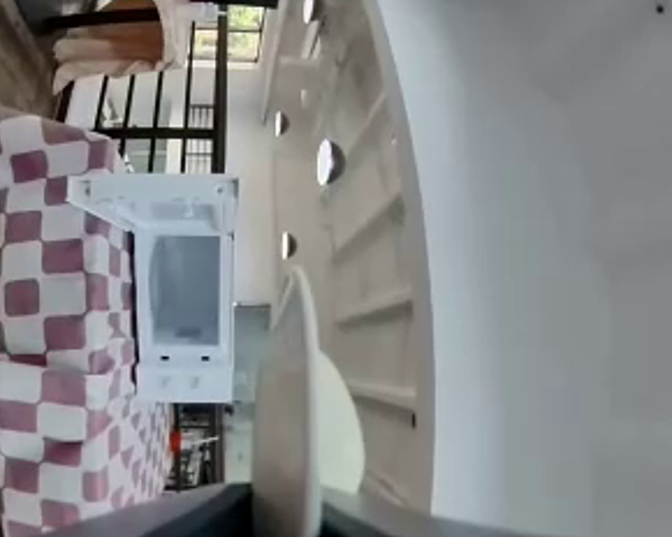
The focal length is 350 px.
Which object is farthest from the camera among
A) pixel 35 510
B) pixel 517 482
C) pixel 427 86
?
pixel 427 86

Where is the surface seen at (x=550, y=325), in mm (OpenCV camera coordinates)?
(1526, 362, 2377)

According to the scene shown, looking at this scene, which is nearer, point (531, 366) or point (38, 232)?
point (38, 232)

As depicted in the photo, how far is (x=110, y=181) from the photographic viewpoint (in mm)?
414

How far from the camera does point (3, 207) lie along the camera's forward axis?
0.508 metres

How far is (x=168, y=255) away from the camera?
2.669 ft

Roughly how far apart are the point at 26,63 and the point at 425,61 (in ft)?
8.587

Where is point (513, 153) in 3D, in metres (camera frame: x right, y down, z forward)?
(1.361, -0.876, 2.622)

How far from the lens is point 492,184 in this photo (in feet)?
8.105

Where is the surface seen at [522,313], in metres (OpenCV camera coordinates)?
(1.262, 0.277, 2.311)

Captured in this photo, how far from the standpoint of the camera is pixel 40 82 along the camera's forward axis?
1.361 meters

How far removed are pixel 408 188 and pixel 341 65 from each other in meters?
3.798

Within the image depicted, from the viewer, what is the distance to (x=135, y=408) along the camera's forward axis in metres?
0.749

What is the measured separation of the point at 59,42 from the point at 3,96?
69.8 cm

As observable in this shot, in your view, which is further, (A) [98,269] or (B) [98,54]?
(B) [98,54]

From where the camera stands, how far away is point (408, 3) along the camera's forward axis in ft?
8.980

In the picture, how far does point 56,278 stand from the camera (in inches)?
20.20

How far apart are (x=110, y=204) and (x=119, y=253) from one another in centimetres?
27.6

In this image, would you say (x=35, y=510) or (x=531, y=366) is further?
(x=531, y=366)

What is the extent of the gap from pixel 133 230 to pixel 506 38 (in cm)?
373.1

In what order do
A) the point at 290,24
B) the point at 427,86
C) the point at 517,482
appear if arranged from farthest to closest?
the point at 290,24
the point at 427,86
the point at 517,482

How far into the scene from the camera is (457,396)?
6.641 feet

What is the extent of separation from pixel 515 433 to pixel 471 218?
1428 mm
